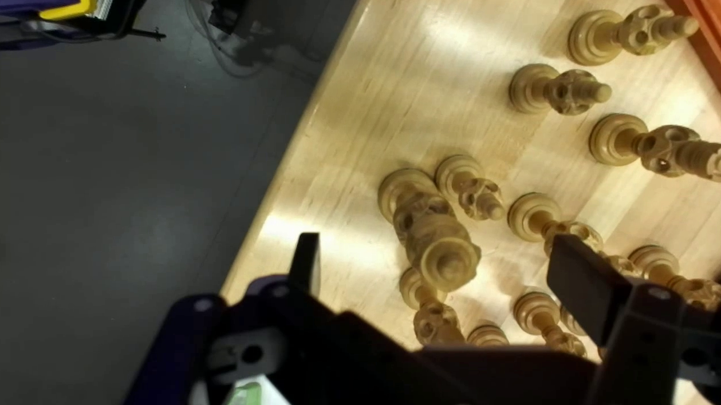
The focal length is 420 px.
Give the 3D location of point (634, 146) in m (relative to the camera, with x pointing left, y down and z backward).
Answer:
(-0.143, -0.029, -0.220)

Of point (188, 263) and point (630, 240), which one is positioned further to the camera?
point (188, 263)

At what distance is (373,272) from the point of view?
0.273 meters

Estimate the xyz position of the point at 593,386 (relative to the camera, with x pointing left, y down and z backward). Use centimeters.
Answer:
(-4.1, 3.2, -7.4)

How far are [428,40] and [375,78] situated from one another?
1.37 inches

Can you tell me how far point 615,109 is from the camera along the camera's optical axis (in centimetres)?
24.4

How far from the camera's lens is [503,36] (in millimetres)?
231

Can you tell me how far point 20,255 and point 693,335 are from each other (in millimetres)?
1767

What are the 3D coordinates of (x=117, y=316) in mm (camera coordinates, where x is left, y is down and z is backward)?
(854, 399, -1472)

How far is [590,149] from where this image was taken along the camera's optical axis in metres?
0.248

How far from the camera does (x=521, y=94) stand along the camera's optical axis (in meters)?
0.230

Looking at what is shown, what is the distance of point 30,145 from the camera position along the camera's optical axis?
4.166ft

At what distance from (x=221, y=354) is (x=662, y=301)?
0.113m

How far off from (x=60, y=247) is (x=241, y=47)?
90.2cm

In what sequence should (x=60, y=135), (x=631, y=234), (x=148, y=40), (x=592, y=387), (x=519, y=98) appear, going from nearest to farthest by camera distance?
(x=592, y=387) < (x=519, y=98) < (x=631, y=234) < (x=148, y=40) < (x=60, y=135)

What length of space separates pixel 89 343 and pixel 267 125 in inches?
40.85

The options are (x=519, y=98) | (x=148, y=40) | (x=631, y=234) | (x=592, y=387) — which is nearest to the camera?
(x=592, y=387)

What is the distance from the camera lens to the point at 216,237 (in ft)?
4.547

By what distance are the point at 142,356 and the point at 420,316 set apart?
5.322 feet

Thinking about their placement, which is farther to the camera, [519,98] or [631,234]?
[631,234]

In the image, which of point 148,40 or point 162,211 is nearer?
point 148,40

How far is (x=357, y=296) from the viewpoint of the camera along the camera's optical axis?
27.8cm

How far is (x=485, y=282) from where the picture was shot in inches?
10.85
